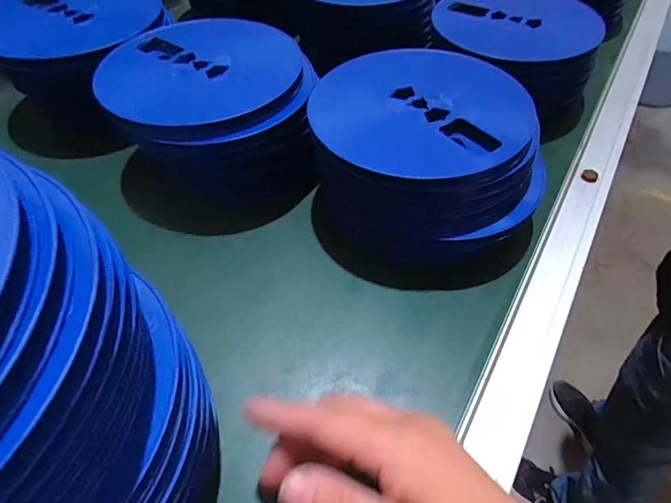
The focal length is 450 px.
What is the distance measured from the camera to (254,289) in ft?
1.173

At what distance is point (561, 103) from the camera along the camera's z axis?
472 mm

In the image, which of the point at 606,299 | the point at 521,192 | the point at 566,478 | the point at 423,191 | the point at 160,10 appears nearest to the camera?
the point at 423,191

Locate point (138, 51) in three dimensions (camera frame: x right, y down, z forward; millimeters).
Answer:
(-177, -180, 411)

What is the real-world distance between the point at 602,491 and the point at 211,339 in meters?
0.981

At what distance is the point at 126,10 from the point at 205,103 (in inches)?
7.74

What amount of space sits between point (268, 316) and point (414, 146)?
16.8 centimetres

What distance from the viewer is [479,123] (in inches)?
13.11

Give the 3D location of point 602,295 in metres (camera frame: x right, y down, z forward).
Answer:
(0.951, 0.159, 1.546)

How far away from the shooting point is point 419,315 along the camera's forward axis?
1.086 ft

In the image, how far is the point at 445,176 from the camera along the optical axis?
0.309 meters

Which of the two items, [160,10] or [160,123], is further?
[160,10]

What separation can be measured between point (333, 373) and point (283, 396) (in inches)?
1.43

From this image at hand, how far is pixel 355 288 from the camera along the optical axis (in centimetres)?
34.9

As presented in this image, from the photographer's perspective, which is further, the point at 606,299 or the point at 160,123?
the point at 606,299

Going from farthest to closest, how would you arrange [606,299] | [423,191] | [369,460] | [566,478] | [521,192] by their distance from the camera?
[606,299], [566,478], [521,192], [423,191], [369,460]

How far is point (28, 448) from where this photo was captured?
0.190 meters

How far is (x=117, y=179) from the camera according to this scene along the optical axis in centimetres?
43.5

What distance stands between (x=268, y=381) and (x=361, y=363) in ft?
0.211

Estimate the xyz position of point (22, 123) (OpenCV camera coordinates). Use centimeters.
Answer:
(-33.7, -13.8, 49.9)

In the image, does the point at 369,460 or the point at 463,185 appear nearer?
the point at 369,460

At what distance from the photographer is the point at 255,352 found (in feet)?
1.050

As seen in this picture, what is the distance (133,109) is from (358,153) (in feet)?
0.608
